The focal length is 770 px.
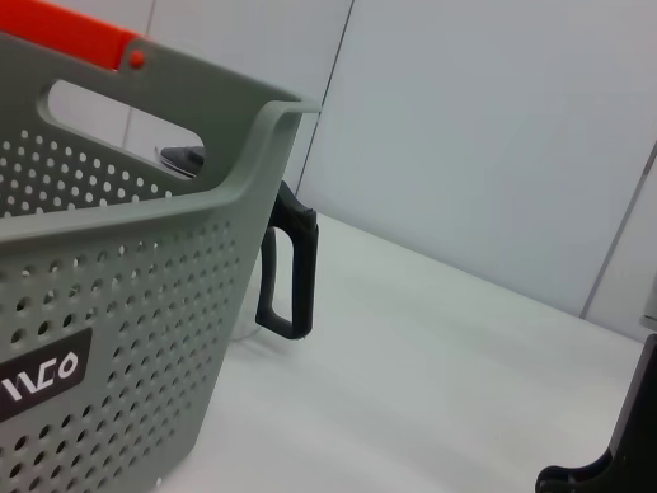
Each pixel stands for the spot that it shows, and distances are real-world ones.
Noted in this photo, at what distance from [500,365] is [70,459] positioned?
47.6 centimetres

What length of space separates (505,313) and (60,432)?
63.9cm

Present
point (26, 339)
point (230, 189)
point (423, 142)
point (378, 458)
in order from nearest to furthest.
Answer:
point (26, 339), point (230, 189), point (378, 458), point (423, 142)

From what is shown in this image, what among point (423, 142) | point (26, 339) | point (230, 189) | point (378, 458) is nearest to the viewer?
point (26, 339)

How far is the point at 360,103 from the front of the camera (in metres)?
0.98

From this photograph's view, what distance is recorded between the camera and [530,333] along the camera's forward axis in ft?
2.62

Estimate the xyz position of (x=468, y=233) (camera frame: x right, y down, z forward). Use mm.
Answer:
(171, -16, 953)

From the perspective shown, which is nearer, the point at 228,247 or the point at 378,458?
the point at 228,247

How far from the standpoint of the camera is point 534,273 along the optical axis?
92.9cm

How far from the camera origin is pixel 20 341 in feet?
0.74

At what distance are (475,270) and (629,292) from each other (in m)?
0.17

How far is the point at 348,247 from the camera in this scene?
0.91 metres

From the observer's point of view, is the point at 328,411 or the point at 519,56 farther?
the point at 519,56

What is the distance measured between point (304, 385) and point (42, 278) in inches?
12.72

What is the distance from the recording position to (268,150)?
32.1cm

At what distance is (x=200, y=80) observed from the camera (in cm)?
40.4

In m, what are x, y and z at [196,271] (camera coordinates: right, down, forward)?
(-0.053, 0.010, 0.310)

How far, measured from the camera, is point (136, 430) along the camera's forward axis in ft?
1.03

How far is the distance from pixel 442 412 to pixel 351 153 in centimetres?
50.6

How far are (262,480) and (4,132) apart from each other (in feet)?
0.82

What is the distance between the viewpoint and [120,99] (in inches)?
16.79

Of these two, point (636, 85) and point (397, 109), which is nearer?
point (636, 85)

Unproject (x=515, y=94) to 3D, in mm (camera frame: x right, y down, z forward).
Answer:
(215, -175, 905)
